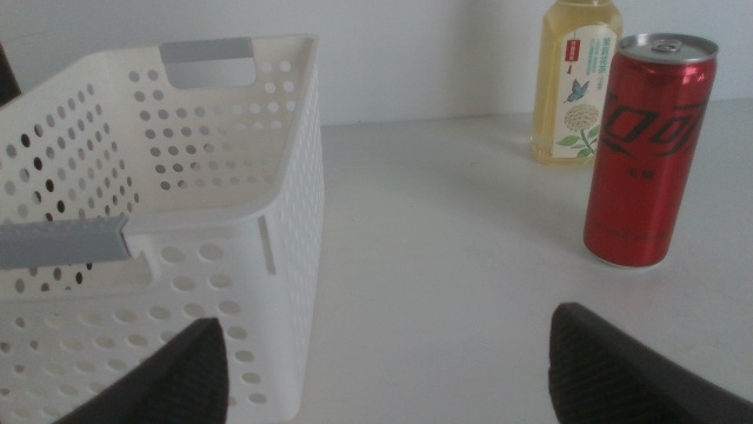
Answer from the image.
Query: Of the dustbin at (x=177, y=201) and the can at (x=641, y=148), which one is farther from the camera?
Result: the dustbin
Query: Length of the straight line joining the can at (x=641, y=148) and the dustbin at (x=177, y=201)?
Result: 37.5 centimeters
